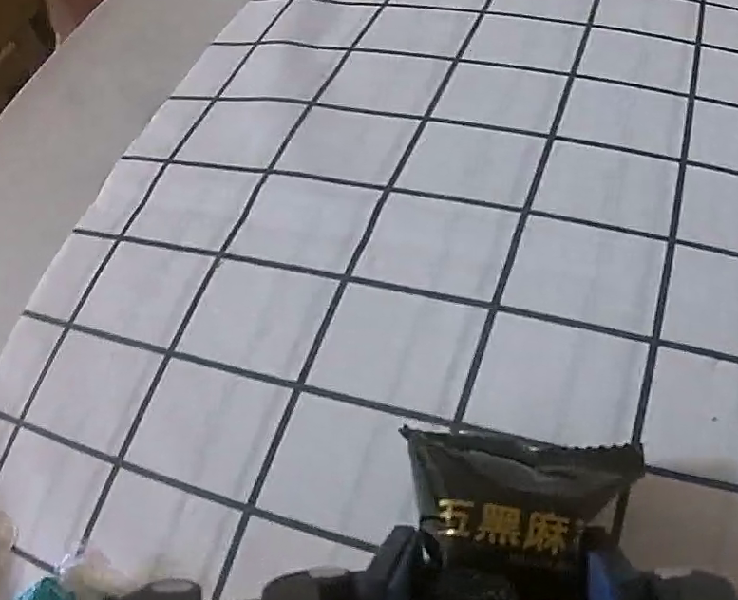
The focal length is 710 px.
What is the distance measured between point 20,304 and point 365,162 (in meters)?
0.142

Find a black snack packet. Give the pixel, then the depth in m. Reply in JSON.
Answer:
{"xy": [516, 539], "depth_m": 0.122}

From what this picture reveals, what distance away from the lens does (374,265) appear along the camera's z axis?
0.223 metres

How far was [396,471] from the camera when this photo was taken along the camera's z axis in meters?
0.182

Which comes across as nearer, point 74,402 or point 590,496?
point 590,496

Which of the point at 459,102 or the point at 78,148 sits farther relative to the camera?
the point at 78,148

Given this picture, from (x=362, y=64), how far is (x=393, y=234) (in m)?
0.098

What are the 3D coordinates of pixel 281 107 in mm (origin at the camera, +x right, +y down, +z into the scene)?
(-37, -78, 279)

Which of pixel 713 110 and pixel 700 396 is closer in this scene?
pixel 700 396

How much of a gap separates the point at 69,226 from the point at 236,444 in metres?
0.132

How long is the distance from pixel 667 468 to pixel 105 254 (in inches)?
8.07

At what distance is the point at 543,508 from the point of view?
12.5cm

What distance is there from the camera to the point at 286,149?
10.37 inches

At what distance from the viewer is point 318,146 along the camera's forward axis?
0.854 feet

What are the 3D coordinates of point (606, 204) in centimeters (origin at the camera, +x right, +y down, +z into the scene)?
(7.6, -3.2, 21.9)

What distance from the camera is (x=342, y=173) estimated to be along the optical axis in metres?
0.250

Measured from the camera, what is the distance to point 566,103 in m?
0.250

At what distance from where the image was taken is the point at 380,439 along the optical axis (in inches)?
7.42
